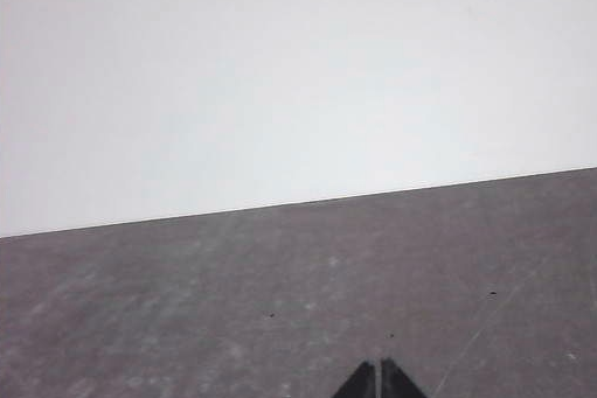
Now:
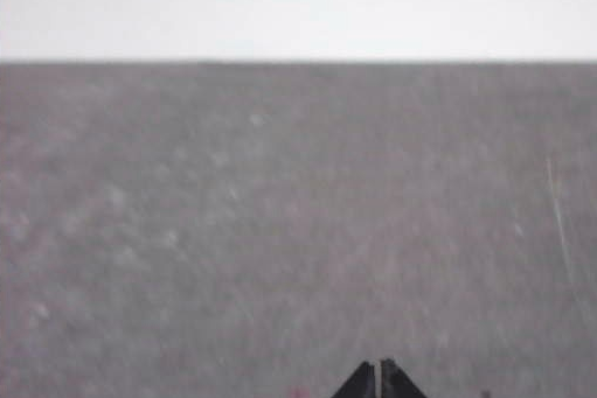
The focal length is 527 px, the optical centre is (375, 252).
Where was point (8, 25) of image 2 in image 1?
[122, 197]
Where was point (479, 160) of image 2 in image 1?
[529, 287]
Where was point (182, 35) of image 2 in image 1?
[263, 190]
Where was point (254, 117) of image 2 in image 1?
[331, 261]
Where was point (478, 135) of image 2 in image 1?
[525, 261]
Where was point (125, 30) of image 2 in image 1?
[217, 192]
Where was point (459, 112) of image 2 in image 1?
[506, 237]
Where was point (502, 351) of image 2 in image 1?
out of view
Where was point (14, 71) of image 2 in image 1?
[130, 236]
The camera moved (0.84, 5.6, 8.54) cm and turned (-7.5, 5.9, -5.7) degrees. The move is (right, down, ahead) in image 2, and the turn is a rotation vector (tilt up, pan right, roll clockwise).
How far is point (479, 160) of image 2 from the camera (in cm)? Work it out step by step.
In image 1: (529, 287)
Lens distortion: small
Corrected for the turn = (529, 287) rotated by (7.5, -5.9, 5.7) degrees = (471, 230)
Shift in y = 230 - 160 = 70 px
Pixels from centre = 230 - 252 = -22 px
Depth = (focal length * move down - pixels from centre * move ahead) / shift = (527 * 5.6 - (-22) * 8.54) / 70 = (2951.2 - (-187.88)) / 70 = 3139.08 / 70 = 44.8 cm
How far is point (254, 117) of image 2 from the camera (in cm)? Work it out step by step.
In image 1: (331, 261)
Lens distortion: small
Corrected for the turn = (331, 261) rotated by (7.5, -5.9, 5.7) degrees = (278, 184)
Shift in y = 184 - 117 = 67 px
Pixels from centre = 184 - 252 = -68 px
Depth = (focal length * move down - pixels from centre * move ahead) / shift = (527 * 5.6 - (-68) * 8.54) / 67 = (2951.2 - (-580.72)) / 67 = 3531.92 / 67 = 52.7 cm
